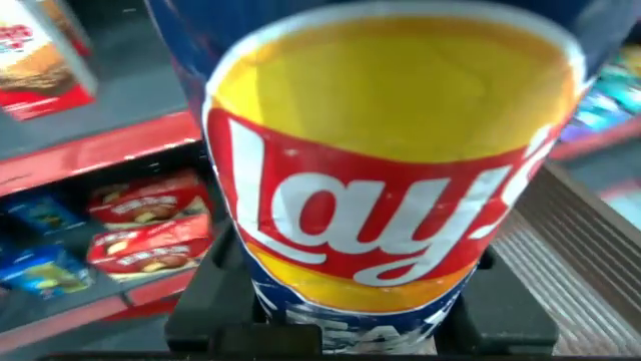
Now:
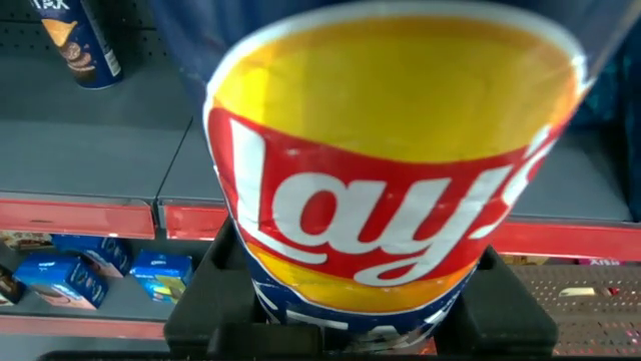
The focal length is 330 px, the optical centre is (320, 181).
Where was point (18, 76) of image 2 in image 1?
out of view
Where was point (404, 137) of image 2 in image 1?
moved
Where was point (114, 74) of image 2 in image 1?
out of view
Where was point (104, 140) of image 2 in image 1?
out of view
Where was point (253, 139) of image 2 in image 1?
on the gripper
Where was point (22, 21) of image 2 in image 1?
out of view
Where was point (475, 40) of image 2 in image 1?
on the gripper
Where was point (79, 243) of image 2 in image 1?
out of view
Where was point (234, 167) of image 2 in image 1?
on the gripper
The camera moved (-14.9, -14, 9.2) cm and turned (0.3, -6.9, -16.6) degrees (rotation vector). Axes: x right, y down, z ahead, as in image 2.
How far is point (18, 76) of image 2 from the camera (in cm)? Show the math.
Match in image 1: out of view, so can't triangulate
Estimated depth ~ 52.3 cm
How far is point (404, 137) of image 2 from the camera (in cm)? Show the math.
Match in image 1: it moved, so can't triangulate
Estimated depth ~ 4.4 cm
